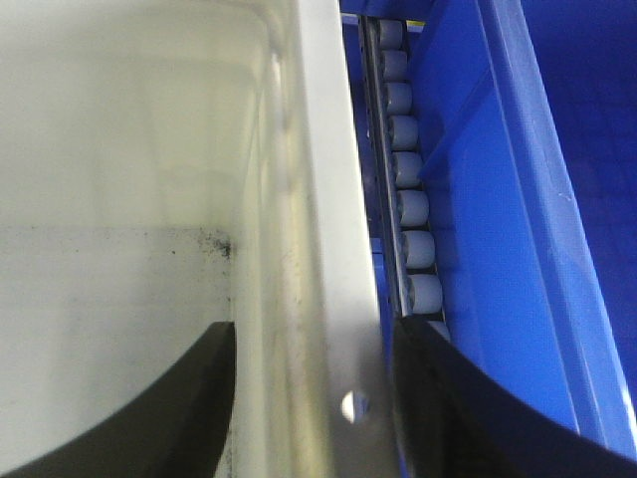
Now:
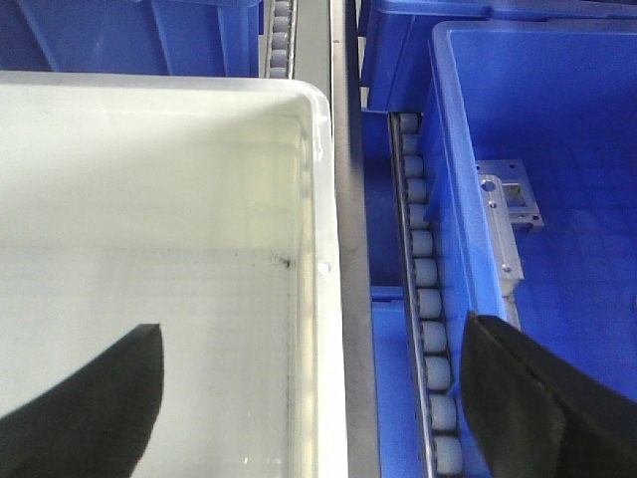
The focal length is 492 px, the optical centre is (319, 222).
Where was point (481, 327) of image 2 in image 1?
on the gripper
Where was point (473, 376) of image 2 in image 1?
on the gripper
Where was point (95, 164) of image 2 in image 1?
out of view
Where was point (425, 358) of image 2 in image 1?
hidden
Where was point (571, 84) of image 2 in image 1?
out of view
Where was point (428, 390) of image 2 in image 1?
hidden
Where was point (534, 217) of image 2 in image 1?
hidden
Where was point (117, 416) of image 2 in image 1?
on the gripper
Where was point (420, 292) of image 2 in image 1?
[413, 278]
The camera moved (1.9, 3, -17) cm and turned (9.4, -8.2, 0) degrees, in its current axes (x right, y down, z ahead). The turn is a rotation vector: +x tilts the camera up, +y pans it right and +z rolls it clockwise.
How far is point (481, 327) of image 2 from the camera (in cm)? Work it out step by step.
Same point in image 1: it moves with the camera, so can't triangulate
Depth ≈ 11.7 cm
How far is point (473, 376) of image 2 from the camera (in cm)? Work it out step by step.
Same point in image 1: it moves with the camera, so can't triangulate
Depth ≈ 12.2 cm
